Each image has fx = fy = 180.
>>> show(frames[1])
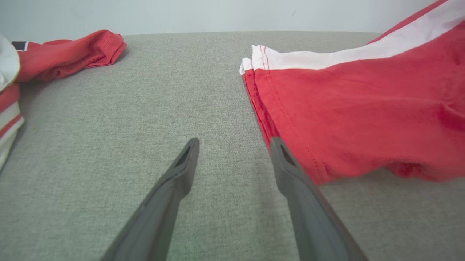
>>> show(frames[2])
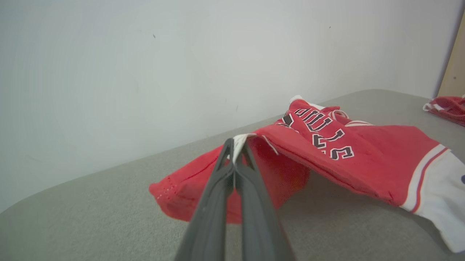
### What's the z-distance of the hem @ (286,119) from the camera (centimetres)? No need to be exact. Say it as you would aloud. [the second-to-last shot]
Sixteen centimetres.

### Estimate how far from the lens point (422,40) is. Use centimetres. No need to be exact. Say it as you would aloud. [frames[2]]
Seventy-seven centimetres.

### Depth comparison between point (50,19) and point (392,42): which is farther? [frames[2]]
Point (392,42).

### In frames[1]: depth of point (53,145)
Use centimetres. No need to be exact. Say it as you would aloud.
Fourteen centimetres.

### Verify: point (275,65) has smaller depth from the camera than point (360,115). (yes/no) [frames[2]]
No.

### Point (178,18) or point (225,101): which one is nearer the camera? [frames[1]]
Point (225,101).

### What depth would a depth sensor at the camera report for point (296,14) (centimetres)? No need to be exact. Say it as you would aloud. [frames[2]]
Fifty-five centimetres.

